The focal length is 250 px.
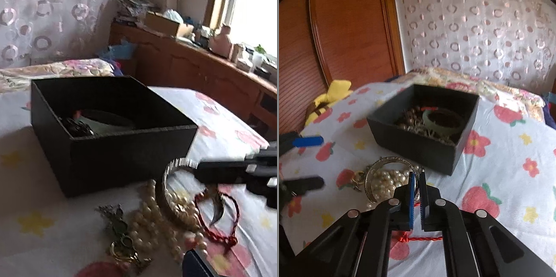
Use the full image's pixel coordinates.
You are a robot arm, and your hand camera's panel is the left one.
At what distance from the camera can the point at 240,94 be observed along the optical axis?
1.344 metres

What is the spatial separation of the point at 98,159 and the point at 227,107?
4.574 feet

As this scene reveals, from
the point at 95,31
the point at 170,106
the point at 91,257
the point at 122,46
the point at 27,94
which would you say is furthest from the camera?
the point at 95,31

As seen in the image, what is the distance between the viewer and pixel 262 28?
1622mm

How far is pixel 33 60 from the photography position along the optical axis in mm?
1902

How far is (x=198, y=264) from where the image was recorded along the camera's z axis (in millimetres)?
92

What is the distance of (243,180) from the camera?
0.171 meters

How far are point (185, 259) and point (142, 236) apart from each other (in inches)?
2.75

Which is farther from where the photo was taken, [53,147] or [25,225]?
[53,147]

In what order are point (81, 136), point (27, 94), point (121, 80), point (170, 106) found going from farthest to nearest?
point (27, 94)
point (121, 80)
point (170, 106)
point (81, 136)

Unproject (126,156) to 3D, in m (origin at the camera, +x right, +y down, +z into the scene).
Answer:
(-0.009, 0.014, 0.193)

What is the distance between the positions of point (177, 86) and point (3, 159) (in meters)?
1.610

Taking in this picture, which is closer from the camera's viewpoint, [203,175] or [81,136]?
[203,175]

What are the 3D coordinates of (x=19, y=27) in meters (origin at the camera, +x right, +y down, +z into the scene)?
(-0.883, -0.949, 1.675)

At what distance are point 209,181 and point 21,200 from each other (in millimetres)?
150

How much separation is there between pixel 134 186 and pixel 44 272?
0.113 meters

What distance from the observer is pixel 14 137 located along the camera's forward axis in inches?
9.36

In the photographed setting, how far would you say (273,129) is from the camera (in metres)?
1.215

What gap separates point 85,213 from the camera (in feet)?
0.585

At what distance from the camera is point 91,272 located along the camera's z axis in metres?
0.137

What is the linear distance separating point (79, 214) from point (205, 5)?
214.9cm

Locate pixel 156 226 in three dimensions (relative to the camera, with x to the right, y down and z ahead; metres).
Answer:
(0.016, 0.066, 0.178)
